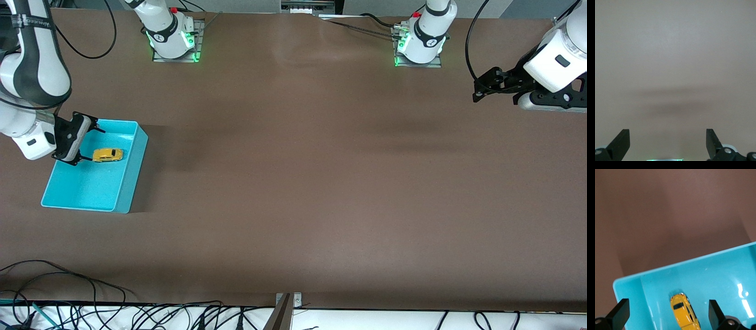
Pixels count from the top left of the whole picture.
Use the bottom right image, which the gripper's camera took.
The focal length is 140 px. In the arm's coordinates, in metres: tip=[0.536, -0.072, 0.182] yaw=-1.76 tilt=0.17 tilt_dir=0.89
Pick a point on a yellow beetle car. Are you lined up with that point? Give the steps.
Yellow beetle car: pixel (686, 314)
Spot straight below the gripper: (685, 273)
Error right in the picture ≈ 0.005 m
Error up in the picture ≈ -0.090 m
Picture right, in the arm's axes = (cos(yaw), sin(yaw)) = (cos(-1.76), sin(-1.76)) = (-0.188, -0.982)
Picture up, in the arm's axes = (-sin(yaw), cos(yaw)) = (0.982, -0.188)
Move = error right * picture right + error up * picture up = 0.005 * (-0.188, -0.982) + (-0.090) * (0.982, -0.188) = (-0.089, 0.012) m
Goal = tip + move = (0.536, -0.072) + (-0.089, 0.012) = (0.447, -0.060) m
Length of the move = sqrt((-0.089)^2 + 0.012^2) = 0.090 m
Lined up (within 0.02 m)? 0.090 >= 0.02, so no
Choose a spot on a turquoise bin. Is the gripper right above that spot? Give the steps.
Turquoise bin: pixel (724, 273)
Spot straight below the gripper: (685, 273)
Error right in the picture ≈ 0.097 m
Error up in the picture ≈ 0.001 m
Picture right, in the arm's axes = (cos(yaw), sin(yaw)) = (cos(-1.76), sin(-1.76)) = (-0.188, -0.982)
Picture up, in the arm's axes = (-sin(yaw), cos(yaw)) = (0.982, -0.188)
Move = error right * picture right + error up * picture up = 0.097 * (-0.188, -0.982) + 0.001 * (0.982, -0.188) = (-0.017, -0.095) m
Goal = tip + move = (0.536, -0.072) + (-0.017, -0.095) = (0.519, -0.167) m
Length of the move = sqrt((-0.017)^2 + (-0.095)^2) = 0.097 m
Lined up (within 0.02 m)? 0.097 >= 0.02, so no
